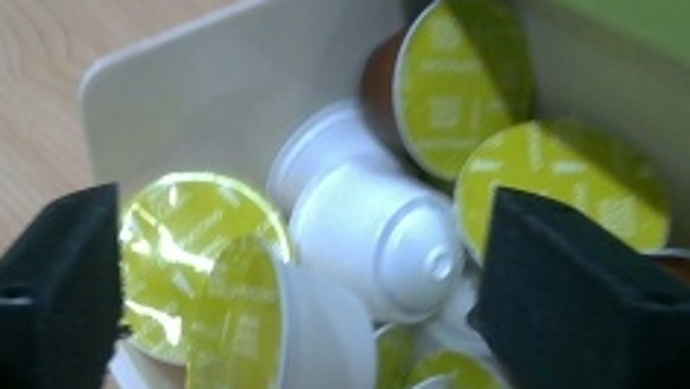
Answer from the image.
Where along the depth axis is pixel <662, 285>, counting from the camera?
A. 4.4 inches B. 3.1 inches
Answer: B
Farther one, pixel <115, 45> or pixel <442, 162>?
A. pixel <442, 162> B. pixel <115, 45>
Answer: B
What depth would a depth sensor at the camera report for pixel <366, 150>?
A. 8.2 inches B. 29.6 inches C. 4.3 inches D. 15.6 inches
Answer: A
